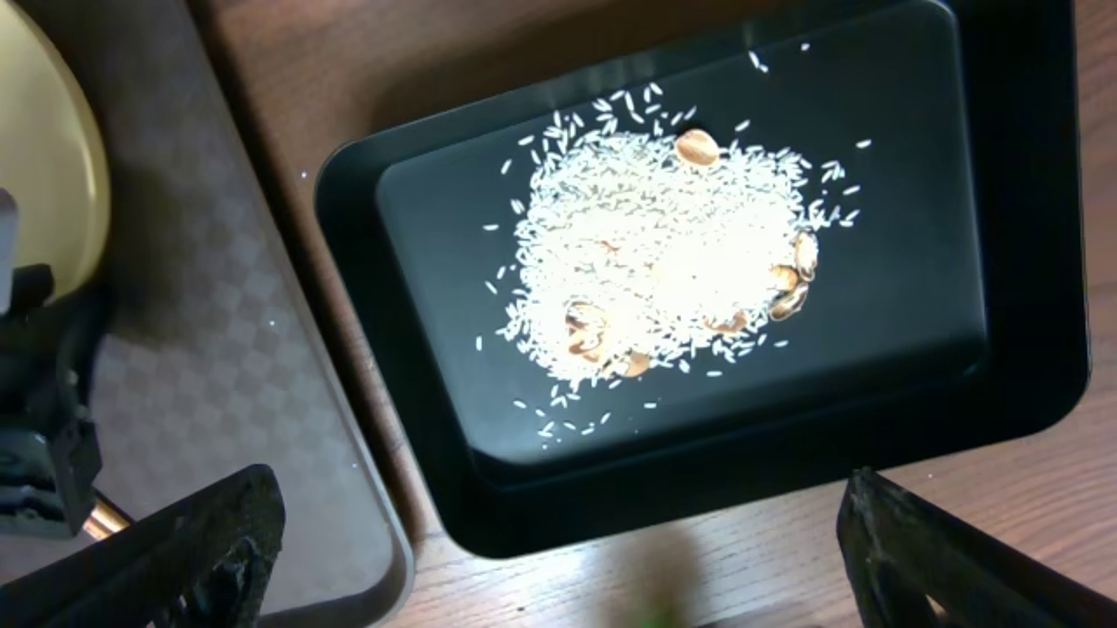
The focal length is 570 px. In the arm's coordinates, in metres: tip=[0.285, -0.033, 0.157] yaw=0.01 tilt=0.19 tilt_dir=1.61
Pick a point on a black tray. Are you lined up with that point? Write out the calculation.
Black tray: at (873, 210)
Going straight down, the gripper lands at: (557, 303)
Offset right in the image ≈ 0.135 m
Offset up in the image ≈ 0.043 m
Image right, in the arm's axes = (cos(yaw), sin(yaw)) = (cos(0.01), sin(0.01)) = (1.000, 0.010)
Image up, in the arm's axes = (-sin(yaw), cos(yaw)) = (-0.010, 1.000)
Move = offset right × image right + offset up × image up = 0.135 × (1.000, 0.010) + 0.043 × (-0.010, 1.000) = (0.135, 0.044) m
Target = tip + move = (0.285, -0.033) + (0.135, 0.044) = (0.420, 0.011) m
Distance to move = √(0.135² + 0.044²) = 0.142 m
Lined up (within 0.02 m)? 0.142 ≥ 0.02, so no
